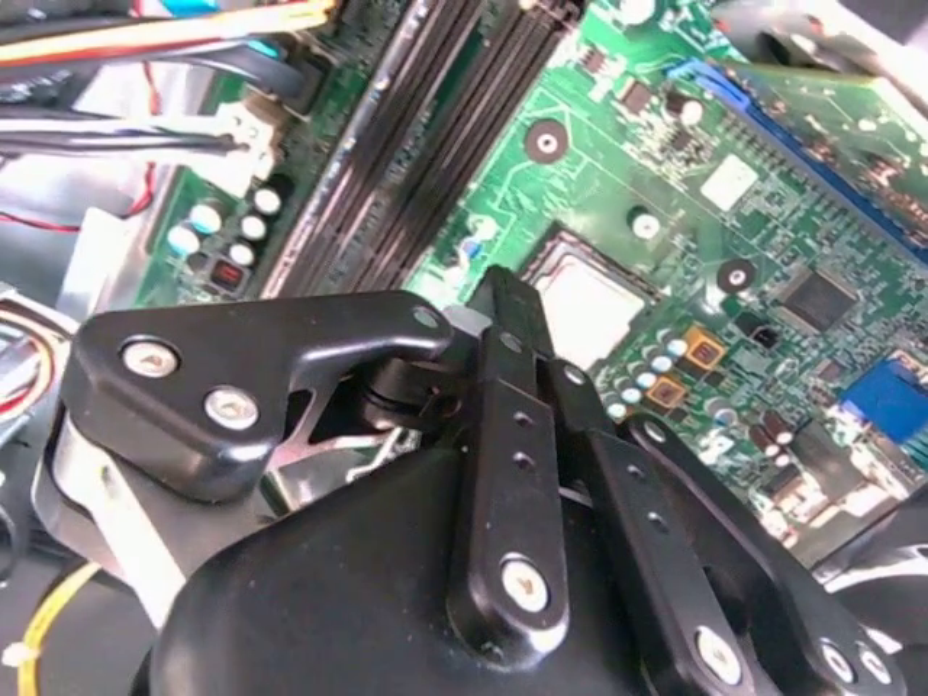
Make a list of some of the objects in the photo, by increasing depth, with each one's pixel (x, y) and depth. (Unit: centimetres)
red wire: [96, 54], 9.9 cm
yellow cable: [200, 29], 10.2 cm
green expansion card: [863, 128], 10.3 cm
black cable: [73, 150], 10.8 cm
black cable: [270, 74], 11.5 cm
white power connector: [255, 122], 13.1 cm
yellow cable: [42, 619], 15.8 cm
yellow cable: [44, 340], 15.9 cm
red wire: [145, 199], 16.8 cm
green motherboard: [708, 283], 18.1 cm

